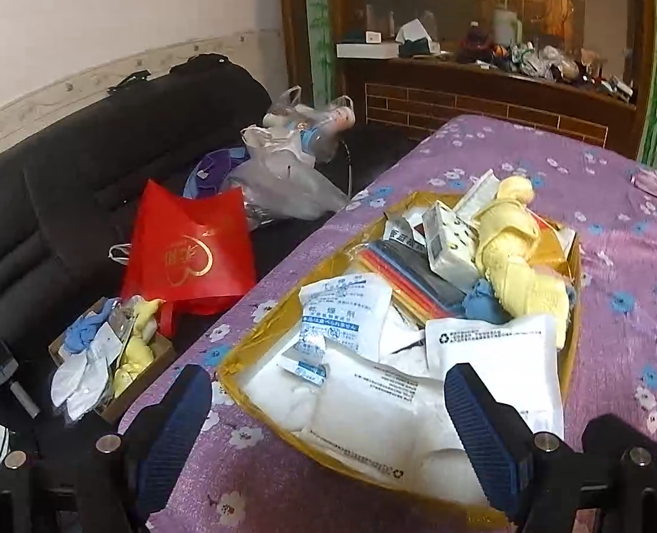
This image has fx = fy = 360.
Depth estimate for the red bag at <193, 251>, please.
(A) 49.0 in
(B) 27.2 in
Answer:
(B)
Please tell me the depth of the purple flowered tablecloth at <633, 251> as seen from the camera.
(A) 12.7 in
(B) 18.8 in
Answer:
(A)
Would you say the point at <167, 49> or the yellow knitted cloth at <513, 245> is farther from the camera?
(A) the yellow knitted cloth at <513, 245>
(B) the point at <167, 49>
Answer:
(B)
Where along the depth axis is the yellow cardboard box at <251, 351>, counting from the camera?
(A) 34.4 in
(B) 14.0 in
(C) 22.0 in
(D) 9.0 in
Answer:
(D)
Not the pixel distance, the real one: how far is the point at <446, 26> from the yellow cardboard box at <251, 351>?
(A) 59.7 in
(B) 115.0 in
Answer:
(A)
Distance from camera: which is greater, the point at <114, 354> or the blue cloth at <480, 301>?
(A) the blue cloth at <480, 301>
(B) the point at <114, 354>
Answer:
(B)
